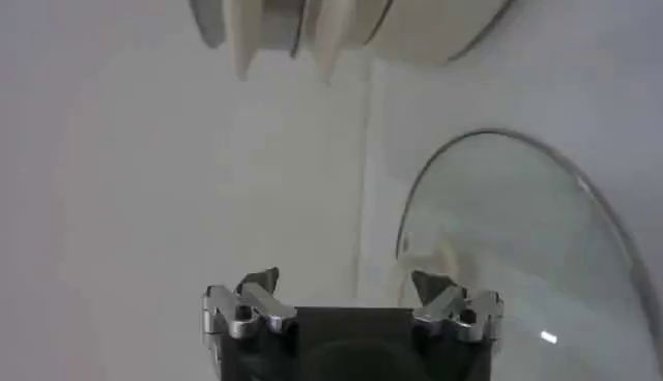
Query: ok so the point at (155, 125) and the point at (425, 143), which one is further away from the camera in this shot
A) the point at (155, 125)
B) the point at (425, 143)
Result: A)
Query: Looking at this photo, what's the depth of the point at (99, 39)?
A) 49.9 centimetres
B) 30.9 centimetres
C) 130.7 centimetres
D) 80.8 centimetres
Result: A)
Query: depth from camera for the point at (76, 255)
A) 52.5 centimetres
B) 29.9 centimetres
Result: A)
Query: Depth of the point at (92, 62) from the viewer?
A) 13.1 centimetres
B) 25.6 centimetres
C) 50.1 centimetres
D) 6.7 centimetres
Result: C)
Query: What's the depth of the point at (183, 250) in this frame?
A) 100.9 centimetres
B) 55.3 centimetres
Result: B)
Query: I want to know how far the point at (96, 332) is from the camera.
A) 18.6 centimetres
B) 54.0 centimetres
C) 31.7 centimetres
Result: B)
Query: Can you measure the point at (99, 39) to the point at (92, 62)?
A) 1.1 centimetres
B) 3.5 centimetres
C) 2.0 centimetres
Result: B)
